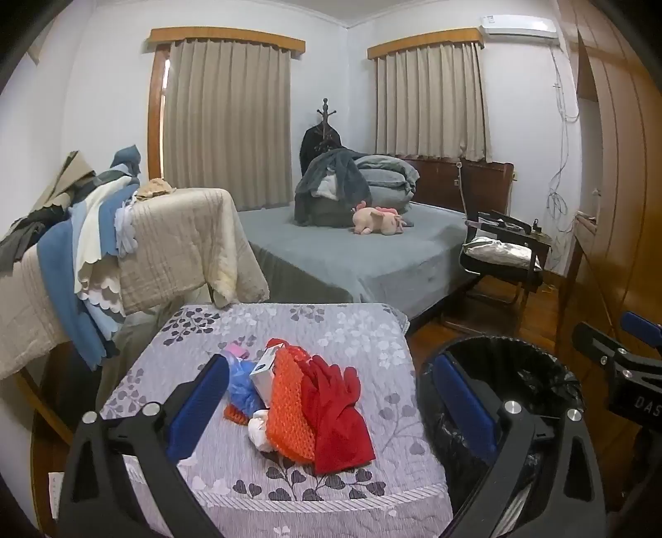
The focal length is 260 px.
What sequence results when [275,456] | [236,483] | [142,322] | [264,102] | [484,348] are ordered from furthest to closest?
[264,102]
[142,322]
[484,348]
[275,456]
[236,483]

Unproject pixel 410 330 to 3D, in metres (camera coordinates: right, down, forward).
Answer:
(0.431, 0.263, 1.309)

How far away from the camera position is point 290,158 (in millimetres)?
2716

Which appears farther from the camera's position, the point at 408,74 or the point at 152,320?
the point at 408,74

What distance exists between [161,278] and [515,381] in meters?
0.912

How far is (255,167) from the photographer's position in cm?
249.1

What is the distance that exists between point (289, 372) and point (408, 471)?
214 millimetres

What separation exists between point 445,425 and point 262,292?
28.05 inches

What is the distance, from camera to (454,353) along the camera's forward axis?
46.1cm

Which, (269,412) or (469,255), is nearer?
(269,412)

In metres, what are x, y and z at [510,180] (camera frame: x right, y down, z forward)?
(1.687, -0.956, 1.796)

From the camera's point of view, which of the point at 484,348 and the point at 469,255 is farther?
the point at 469,255

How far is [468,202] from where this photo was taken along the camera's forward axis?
114.0 cm

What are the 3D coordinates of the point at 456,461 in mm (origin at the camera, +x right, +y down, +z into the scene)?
(167, 239, 245)

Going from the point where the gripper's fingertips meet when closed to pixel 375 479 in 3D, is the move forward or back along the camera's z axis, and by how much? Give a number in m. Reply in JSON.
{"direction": "forward", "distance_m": 0.115}

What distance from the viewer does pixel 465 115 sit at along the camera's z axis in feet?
6.155

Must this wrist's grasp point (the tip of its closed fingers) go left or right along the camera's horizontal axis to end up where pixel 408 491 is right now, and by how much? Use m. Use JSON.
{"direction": "right", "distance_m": 0.097}

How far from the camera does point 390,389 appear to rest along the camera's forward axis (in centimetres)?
38.7

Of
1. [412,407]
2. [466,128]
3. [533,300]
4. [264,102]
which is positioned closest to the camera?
[412,407]

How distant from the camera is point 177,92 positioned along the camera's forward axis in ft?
5.174

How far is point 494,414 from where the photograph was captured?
6.5 centimetres

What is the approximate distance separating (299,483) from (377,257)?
93.4cm

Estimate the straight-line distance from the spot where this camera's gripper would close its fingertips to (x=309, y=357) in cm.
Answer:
33.1

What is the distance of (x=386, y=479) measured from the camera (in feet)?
0.800

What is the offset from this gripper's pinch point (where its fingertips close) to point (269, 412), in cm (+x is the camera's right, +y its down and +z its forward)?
(-6.9, 11.5, 12.7)

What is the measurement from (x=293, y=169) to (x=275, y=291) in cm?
209.8

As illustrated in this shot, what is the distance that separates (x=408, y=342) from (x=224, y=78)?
2.904 m
